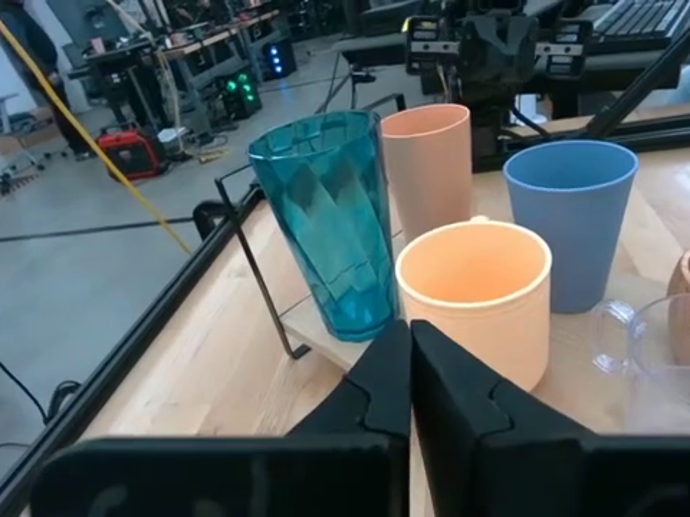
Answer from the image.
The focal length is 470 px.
<question>What distance is the point at (16, 191) from the camera at? Measure in cm.</question>
<answer>451.4 centimetres</answer>
<question>From where this photo was taken, how far away is the point at (22, 322)? Measure in cm.</question>
<answer>232.8 centimetres</answer>
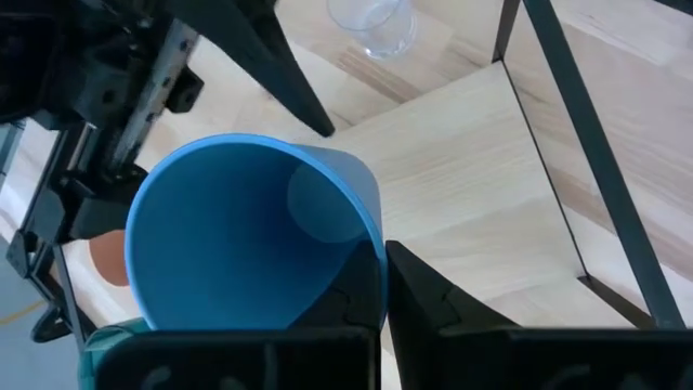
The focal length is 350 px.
<question>What distance is the point at (377, 25) from the camera at? Measure in cm.</question>
<answer>33.4 centimetres</answer>
<question>From where this photo was taken, how far away is the point at (42, 367)? Measure in cm.</question>
<answer>188.3 centimetres</answer>
